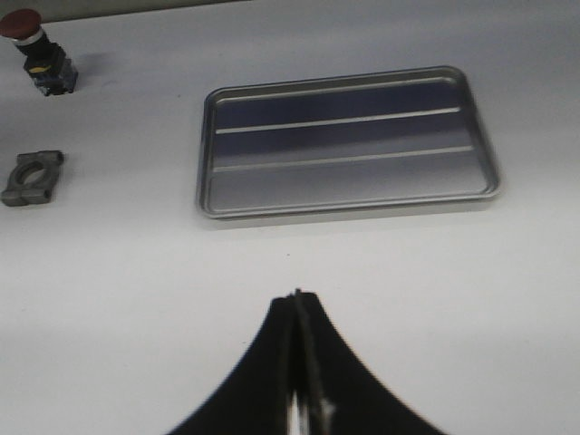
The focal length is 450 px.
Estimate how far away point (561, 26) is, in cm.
43.4
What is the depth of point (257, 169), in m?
0.38
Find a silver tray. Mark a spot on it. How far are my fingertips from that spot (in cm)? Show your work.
Where the fingertips would meet: pixel (298, 329), depth ≈ 11.7 cm
Silver tray: pixel (372, 140), depth ≈ 37.8 cm
Forward = object depth - fingertip depth = 37.8 - 11.7 = 26.1 cm
Right of the fingertips ≈ 6.9 cm
Down from the fingertips ≈ -8.8 cm
Straight-line distance = √(forward² + right² + down²) = √(26.1² + 6.9² + (-8.8)²) = 28.4 cm
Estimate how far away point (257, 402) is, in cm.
6.9
